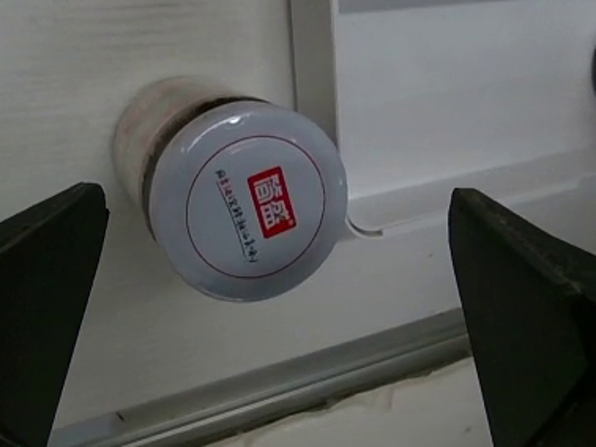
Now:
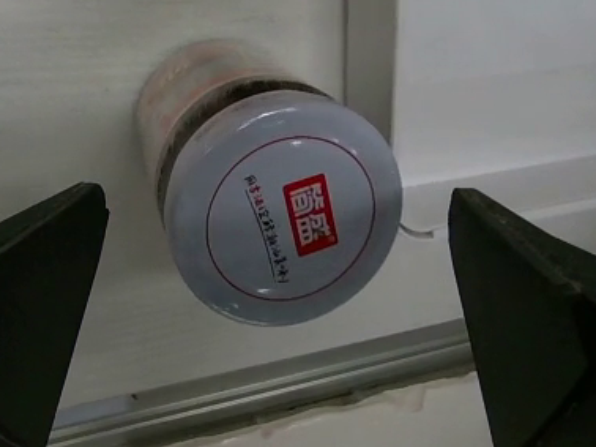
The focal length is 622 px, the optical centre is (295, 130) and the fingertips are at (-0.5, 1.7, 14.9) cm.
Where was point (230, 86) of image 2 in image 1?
[198, 103]
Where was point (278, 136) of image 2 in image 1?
[240, 136]
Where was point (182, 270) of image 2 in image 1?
[168, 257]
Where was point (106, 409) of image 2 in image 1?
[93, 433]
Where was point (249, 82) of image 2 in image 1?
[214, 99]
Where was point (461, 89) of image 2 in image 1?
[396, 108]
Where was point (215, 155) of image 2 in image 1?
[189, 155]
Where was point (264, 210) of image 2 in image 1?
[233, 199]
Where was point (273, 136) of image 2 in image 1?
[236, 136]
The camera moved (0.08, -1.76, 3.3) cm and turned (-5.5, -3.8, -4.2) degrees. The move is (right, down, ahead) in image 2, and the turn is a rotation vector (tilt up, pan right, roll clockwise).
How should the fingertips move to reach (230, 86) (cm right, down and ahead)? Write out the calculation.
In image 1: (198, 103)
Lens distortion: small
Corrected for the turn = (198, 103) rotated by (5.5, 3.8, 4.2) degrees = (244, 38)
Disparity in y = 38 - 86 = -48 px
Pixels from centre = 38 - 130 = -92 px
Depth = (focal length * move down - pixels from centre * move ahead) / disparity = (622 * (-1.76) - (-92) * 3.3) / (-48) = (-1094.72 - (-303.6)) / (-48) = -791.12 / (-48) = 16.5 cm
Right of the camera = (x - centre x) * depth / focal length = (230 - 295) * 16.5 / 622 = -1.7 cm
Down from the camera = (y - centre y) * depth / focal length = (86 - 130) * 16.5 / 622 = -1.2 cm
From the fingertips = (right, down, depth) - fingertips = (-1.7, -1.2, 16.5) - (-0.5, 1.7, 14.9) = (-1.2, -2.9, 1.6) cm
Between the fingers? no
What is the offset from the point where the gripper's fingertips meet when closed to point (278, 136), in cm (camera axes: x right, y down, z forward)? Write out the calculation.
In image 1: (240, 136)
Lens distortion: small
Corrected for the turn = (240, 136) rotated by (5.5, 3.8, 4.2) degrees = (283, 74)
Disparity in y = 74 - 136 = -62 px
Pixels from centre = 74 - 130 = -56 px
Depth = (focal length * move down - pixels from centre * move ahead) / disparity = (622 * (-1.76) - (-56) * 3.3) / (-62) = (-1094.72 - (-184.8)) / (-62) = -909.92 / (-62) = 14.7 cm
Right of the camera = (x - centre x) * depth / focal length = (278 - 295) * 14.7 / 622 = -0.4 cm
Down from the camera = (y - centre y) * depth / focal length = (136 - 130) * 14.7 / 622 = 0.1 cm
From the fingertips = (right, down, depth) - fingertips = (-0.4, 0.1, 14.7) - (-0.5, 1.7, 14.9) = (0.1, -1.6, -0.2) cm
Between the fingers? maybe
